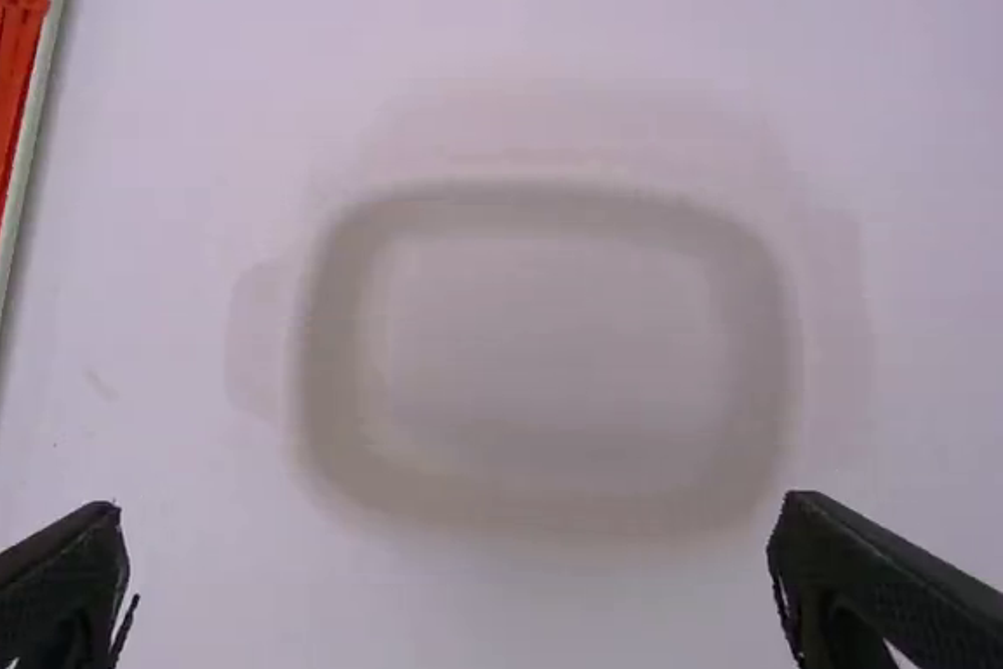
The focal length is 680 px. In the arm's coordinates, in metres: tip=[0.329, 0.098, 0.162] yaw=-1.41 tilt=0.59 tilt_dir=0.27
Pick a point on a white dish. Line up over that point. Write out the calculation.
White dish: pixel (543, 365)
Going straight down, the gripper lands at: (488, 429)
Offset right in the image ≈ 0.025 m
Offset up in the image ≈ 0.026 m
Image right, in the arm's axes = (cos(yaw), sin(yaw)) = (cos(-1.41), sin(-1.41)) = (0.160, -0.987)
Image up, in the arm's axes = (-sin(yaw), cos(yaw)) = (0.987, 0.160)
Move = offset right · image right + offset up · image up = 0.025 · (0.160, -0.987) + 0.026 · (0.987, 0.160) = (0.030, -0.021) m
New position = tip + move = (0.329, 0.098) + (0.030, -0.021) = (0.359, 0.077) m
Distance to move = √(0.030² + (-0.021)²) = 0.037 m
Lined up before moving (within 0.02 m)? 0.037 ≥ 0.02, so no
